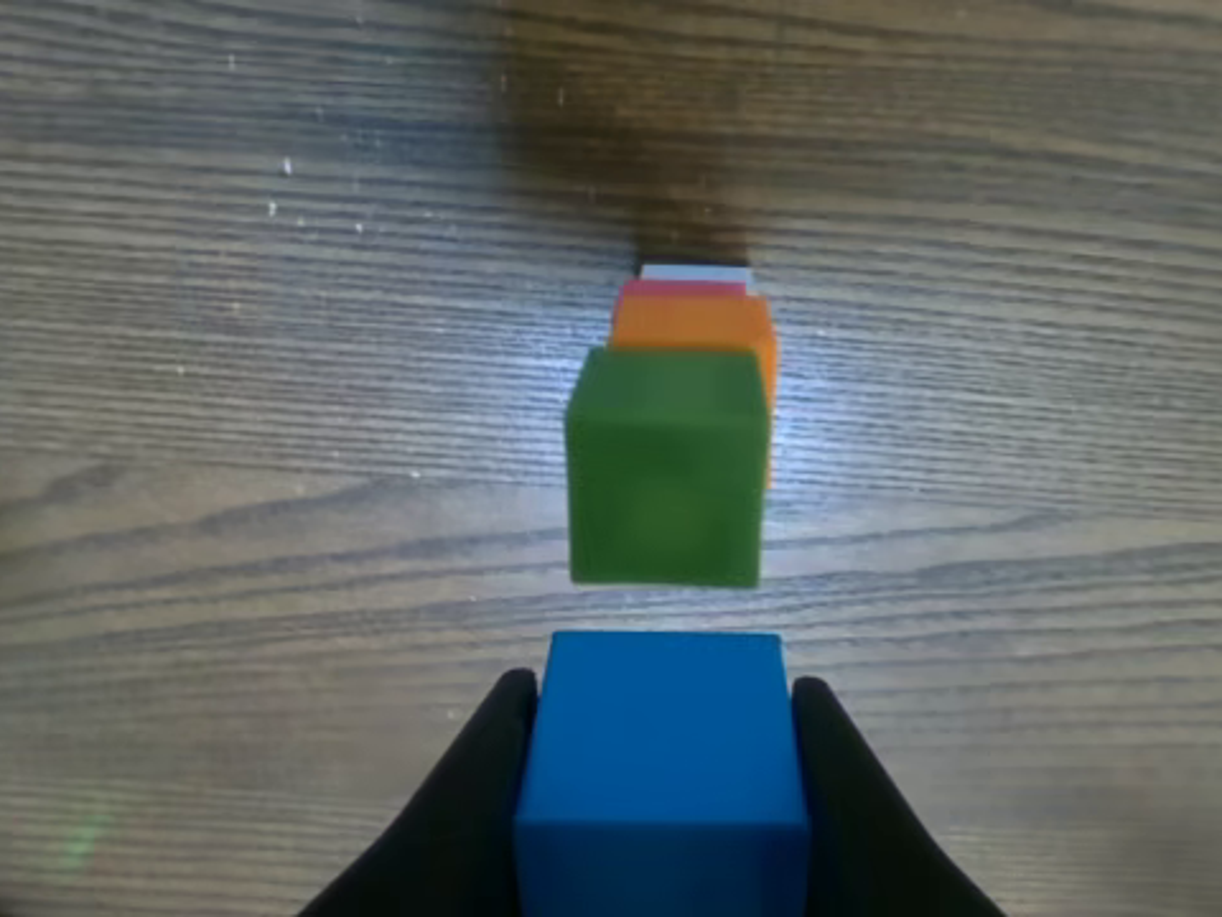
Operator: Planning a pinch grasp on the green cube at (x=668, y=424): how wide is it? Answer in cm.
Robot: 2.5 centimeters.
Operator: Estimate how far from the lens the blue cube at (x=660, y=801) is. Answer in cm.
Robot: 7.3 centimeters.
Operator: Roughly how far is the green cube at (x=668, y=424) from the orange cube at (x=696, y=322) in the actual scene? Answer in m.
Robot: 0.036 meters.
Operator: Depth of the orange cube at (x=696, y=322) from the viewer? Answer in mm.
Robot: 136 millimeters.
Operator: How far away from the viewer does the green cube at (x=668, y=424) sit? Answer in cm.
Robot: 10.6 centimeters.
